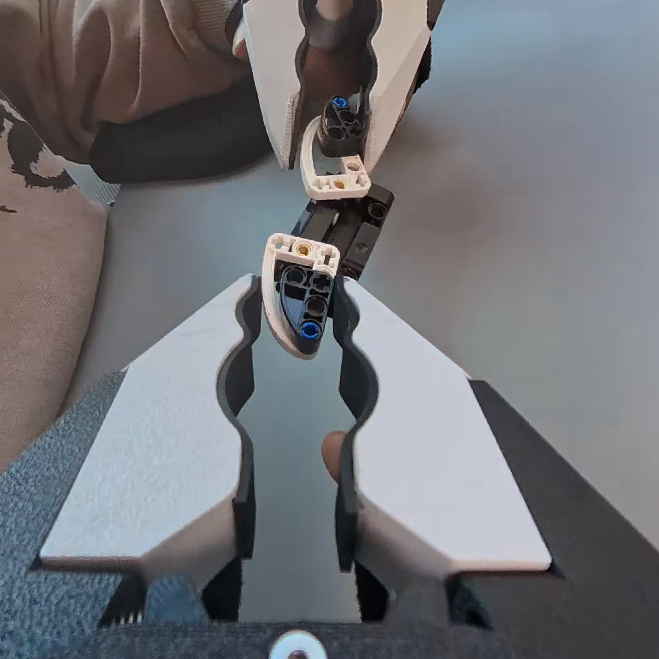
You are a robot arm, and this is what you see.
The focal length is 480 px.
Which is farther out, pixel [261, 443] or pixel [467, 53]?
pixel [467, 53]

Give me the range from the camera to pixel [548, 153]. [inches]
9.2

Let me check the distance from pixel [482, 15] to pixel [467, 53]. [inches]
1.4

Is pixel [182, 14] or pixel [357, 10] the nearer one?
pixel [357, 10]

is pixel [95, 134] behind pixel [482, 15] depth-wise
Yes.

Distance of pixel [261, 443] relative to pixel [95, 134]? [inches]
12.6

